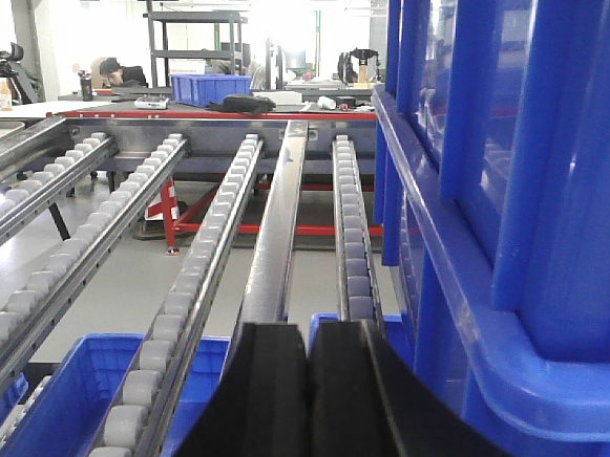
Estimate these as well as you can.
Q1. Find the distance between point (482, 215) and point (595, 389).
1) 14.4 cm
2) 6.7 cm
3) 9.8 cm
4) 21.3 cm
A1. 3

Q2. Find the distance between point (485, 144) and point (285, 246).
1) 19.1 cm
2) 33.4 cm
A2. 2

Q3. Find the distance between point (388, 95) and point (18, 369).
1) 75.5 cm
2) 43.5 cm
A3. 2

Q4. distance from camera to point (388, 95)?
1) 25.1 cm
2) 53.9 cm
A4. 2

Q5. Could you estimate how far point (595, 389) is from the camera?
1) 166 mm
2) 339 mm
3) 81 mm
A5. 1

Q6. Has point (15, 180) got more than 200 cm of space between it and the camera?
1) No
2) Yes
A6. 1

